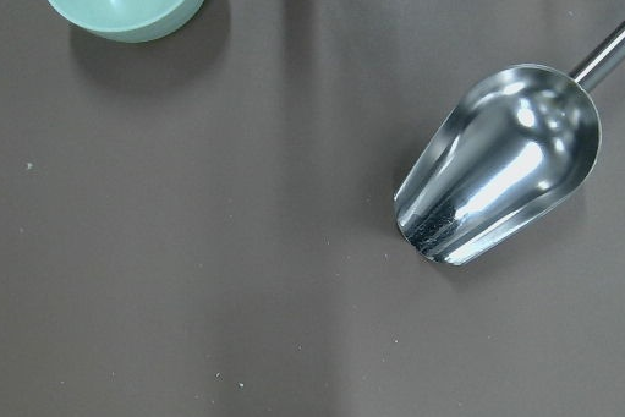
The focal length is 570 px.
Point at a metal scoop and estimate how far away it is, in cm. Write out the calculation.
Position in the image: (515, 147)
Endpoints: (508, 68), (595, 155)
Size in the image = √((595 - 508)² + (155 - 68)²) = 123 px
True size ≈ 8.2 cm
Depth = focal length × true size / size in the image = 570 × 8.2 / 123 = 38.0 cm
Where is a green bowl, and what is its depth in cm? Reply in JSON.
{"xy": [121, 0], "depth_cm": 45.4}
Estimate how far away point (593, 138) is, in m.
0.367
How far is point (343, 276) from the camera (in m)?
0.418
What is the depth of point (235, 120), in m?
0.442
